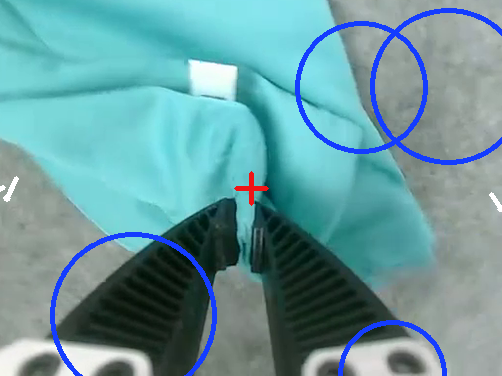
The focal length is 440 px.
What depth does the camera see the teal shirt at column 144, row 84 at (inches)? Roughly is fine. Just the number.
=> 6
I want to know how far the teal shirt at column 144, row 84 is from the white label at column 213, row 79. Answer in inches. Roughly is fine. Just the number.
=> 1
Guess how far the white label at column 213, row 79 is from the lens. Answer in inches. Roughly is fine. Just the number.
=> 6
